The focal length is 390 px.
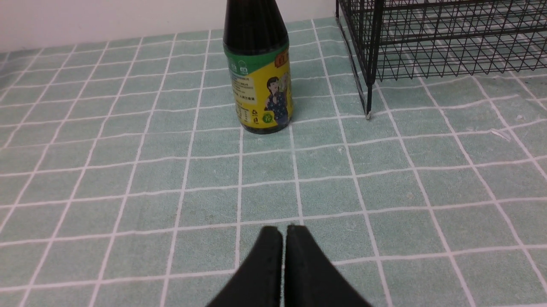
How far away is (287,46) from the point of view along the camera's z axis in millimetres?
333

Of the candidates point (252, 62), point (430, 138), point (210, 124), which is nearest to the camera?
point (252, 62)

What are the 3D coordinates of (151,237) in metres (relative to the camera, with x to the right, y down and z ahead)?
(-0.094, 0.060, 0.292)

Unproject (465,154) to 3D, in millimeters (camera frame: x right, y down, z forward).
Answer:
(162, -3, 331)

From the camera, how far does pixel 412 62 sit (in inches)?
17.60

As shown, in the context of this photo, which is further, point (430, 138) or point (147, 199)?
point (430, 138)

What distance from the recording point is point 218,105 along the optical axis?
414mm

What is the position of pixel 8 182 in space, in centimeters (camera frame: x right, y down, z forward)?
(-24.0, 2.2, 34.9)

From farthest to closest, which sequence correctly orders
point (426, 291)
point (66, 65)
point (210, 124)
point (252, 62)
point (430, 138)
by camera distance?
point (66, 65) > point (210, 124) > point (430, 138) > point (252, 62) > point (426, 291)

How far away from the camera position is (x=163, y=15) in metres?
0.540

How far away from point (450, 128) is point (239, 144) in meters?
0.196

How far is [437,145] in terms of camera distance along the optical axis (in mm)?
342

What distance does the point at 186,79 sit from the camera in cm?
46.1

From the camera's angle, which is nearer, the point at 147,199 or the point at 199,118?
the point at 147,199

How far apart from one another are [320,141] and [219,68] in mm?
186

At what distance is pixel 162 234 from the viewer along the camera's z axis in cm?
29.3

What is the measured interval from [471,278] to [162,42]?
0.470m

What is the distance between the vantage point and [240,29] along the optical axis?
12.12 inches

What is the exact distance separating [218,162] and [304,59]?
196mm

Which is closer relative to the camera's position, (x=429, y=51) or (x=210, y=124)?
(x=210, y=124)

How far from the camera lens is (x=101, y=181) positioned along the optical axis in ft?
1.119

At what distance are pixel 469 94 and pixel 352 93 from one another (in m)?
0.117

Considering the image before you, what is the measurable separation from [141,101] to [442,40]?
1.210ft
